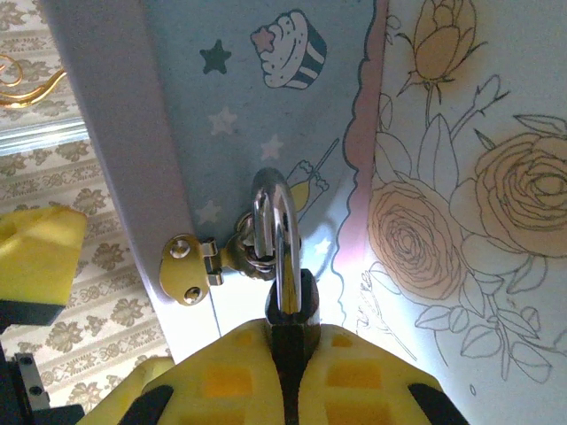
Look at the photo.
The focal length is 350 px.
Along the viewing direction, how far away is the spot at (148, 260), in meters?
roughly 0.094 meters

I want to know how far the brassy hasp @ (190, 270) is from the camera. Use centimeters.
roughly 9.8 centimeters

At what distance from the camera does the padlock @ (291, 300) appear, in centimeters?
roughly 8.2 centimeters

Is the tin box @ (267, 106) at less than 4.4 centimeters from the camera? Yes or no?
no

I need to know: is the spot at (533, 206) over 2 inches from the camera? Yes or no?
yes

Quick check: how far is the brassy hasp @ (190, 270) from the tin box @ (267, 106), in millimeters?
roughly 50 millimeters

